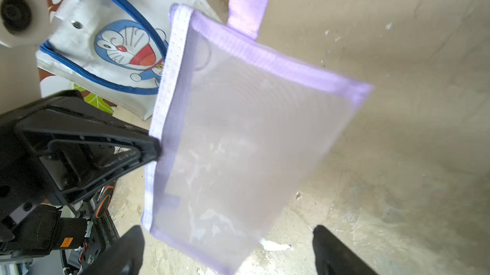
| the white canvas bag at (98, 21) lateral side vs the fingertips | left |
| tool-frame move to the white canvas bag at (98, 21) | 196 mm left, 102 mm up, 253 mm forward |
